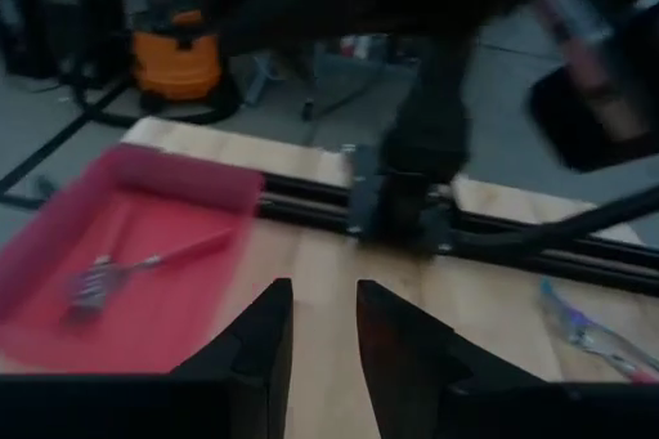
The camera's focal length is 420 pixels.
Q: If the gripper pulled the red-handled fork at (133, 268) sideways toward itself, which way would the red-handled fork at (133, 268) slide, left or right, from the camera's view?
A: right
Q: Which side of the red-handled fork at (133, 268) would you tap to send it away from the middle of the picture, right or left?
A: right
Q: Would a person facing the camera need to reach to their right to get the red tray at (102, 270)?
A: yes
